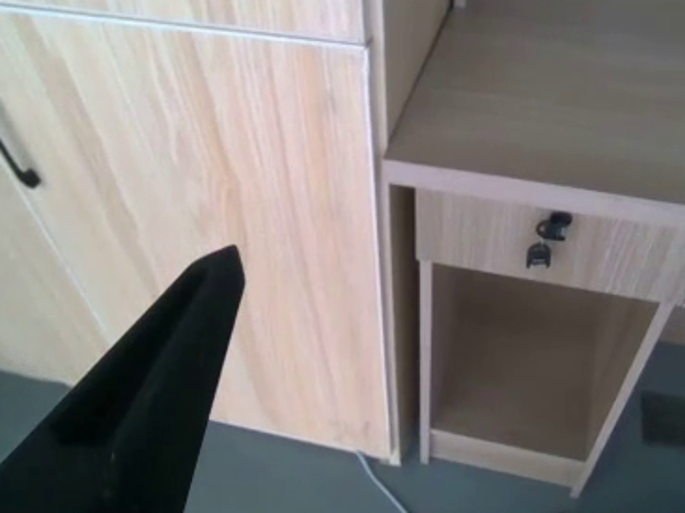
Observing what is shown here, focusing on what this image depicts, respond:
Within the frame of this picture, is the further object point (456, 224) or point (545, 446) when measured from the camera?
point (545, 446)

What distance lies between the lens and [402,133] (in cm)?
57.2

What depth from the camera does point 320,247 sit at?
0.645 metres

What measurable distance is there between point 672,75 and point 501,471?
65.5 cm

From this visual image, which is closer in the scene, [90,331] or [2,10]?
[2,10]

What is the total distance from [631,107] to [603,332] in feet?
1.378

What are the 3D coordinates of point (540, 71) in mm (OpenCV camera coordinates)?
(206, -192, 626)

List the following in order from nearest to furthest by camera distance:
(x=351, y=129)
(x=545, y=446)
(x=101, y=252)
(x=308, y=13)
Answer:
(x=308, y=13), (x=351, y=129), (x=101, y=252), (x=545, y=446)

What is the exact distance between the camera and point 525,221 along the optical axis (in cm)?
55.2

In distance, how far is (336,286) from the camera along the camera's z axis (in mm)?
682

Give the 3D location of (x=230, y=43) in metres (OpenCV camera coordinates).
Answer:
(-0.087, -0.168, 0.509)

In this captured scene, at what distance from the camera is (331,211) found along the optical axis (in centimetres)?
60.6

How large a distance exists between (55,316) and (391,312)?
50.4 centimetres

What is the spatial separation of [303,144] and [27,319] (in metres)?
0.598

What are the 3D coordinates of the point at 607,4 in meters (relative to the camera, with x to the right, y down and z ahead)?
(0.316, -0.301, 0.712)

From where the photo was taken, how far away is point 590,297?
1.040 metres

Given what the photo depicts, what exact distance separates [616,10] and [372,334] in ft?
1.579

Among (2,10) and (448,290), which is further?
(448,290)

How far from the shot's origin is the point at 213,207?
649 millimetres

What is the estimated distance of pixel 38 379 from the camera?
1142mm

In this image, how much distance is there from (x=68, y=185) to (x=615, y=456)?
0.887m

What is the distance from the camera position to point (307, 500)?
0.970 metres

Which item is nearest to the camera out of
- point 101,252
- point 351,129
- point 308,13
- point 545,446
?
point 308,13
